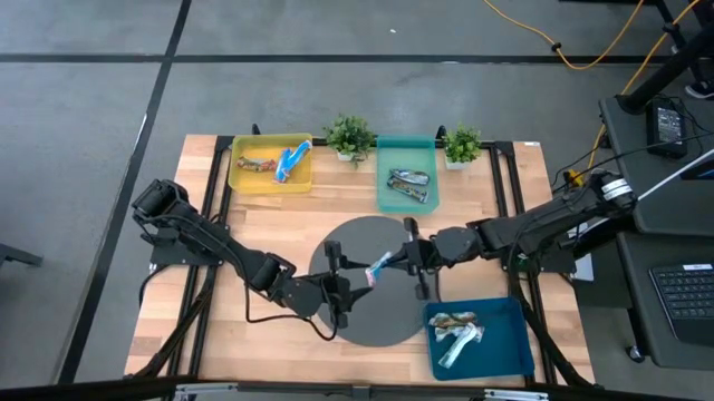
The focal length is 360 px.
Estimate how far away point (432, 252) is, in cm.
75.0
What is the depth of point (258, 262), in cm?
68.0
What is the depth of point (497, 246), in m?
0.712
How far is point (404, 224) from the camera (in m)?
0.800
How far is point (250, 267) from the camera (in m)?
0.674
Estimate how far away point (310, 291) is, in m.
0.635
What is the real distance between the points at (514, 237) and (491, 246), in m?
0.048
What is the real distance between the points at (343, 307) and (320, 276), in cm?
8.3
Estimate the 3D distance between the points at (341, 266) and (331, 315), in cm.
10.8
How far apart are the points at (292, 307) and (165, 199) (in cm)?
32.4
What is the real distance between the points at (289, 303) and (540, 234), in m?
0.639
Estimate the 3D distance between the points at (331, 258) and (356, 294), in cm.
10.3
